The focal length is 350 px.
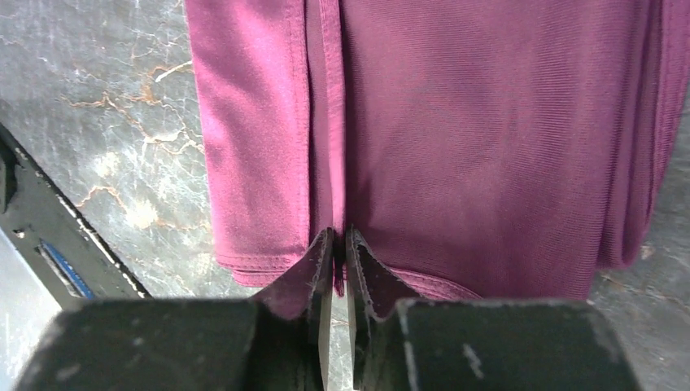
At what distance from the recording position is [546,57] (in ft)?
0.349

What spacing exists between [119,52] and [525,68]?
0.735ft

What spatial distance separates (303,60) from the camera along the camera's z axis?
0.471ft

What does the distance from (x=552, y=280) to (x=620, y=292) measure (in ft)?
0.063

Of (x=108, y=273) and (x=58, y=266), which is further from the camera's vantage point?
(x=58, y=266)

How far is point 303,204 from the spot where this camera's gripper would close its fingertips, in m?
0.023

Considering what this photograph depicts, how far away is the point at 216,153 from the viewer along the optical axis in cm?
16.7

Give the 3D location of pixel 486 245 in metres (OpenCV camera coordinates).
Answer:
(0.052, 0.018, 0.129)

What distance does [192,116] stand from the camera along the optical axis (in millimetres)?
192

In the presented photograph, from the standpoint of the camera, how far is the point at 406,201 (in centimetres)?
13.9

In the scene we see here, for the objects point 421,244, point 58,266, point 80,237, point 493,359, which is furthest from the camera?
point 58,266

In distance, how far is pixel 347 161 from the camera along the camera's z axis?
146 millimetres

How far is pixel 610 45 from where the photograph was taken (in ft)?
0.322

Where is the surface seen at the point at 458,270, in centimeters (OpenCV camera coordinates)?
(4.5, 2.8, 13.6)

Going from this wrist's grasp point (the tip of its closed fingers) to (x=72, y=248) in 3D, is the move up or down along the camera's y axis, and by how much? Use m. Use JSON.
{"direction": "down", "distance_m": 0.028}

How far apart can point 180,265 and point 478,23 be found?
8.49 inches

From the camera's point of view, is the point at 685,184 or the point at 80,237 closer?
the point at 685,184

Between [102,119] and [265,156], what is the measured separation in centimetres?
15.2

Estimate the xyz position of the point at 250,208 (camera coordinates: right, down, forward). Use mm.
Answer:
(-45, 5, 170)

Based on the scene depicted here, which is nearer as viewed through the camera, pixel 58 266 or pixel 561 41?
pixel 561 41

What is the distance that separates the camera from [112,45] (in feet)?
0.701

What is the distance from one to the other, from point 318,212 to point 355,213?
19 millimetres

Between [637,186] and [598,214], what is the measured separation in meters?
0.013

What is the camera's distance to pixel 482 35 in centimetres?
11.3

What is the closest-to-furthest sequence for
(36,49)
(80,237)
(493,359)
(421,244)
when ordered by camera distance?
1. (493,359)
2. (421,244)
3. (36,49)
4. (80,237)

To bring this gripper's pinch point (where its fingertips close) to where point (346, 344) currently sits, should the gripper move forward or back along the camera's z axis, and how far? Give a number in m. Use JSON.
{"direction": "forward", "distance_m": 0.024}

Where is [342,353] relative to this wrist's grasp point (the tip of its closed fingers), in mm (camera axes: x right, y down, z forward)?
(1, 62, 27)
